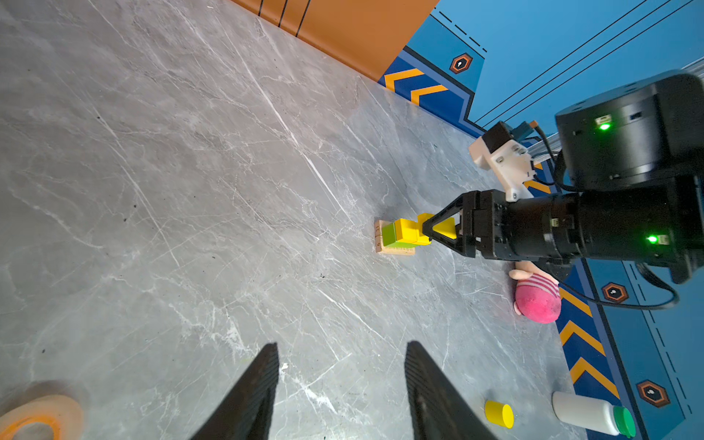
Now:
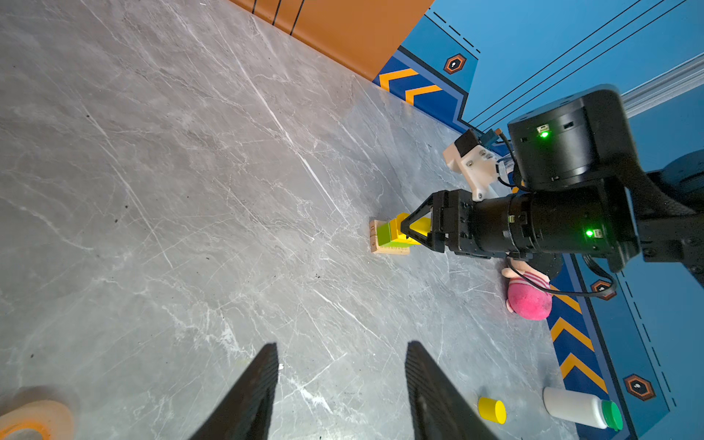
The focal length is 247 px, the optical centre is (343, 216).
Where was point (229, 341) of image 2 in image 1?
[234, 340]
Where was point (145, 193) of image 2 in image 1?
[153, 192]
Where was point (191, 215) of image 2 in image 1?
[198, 214]
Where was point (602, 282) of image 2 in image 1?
[614, 285]
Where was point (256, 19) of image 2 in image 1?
[262, 21]
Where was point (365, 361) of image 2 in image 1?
[370, 362]
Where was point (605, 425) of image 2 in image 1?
[617, 431]
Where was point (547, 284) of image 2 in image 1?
[556, 286]
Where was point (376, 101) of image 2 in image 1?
[381, 101]
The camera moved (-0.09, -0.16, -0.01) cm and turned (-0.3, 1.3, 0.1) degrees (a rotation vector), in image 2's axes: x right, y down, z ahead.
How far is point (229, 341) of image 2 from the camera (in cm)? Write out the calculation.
In image 1: (234, 340)
Lens distortion: small, but non-square pixels can throw off triangulation
Depth by eye ≈ 26.6 cm
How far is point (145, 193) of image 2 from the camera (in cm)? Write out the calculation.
In image 1: (153, 192)
Lens distortion: small
Corrected for the turn = (153, 192) rotated by (0.3, -1.3, -0.1) degrees = (144, 191)
Shift in y = 191 - 193 = -2 px, too small to triangulate
Depth by eye ≈ 26.7 cm
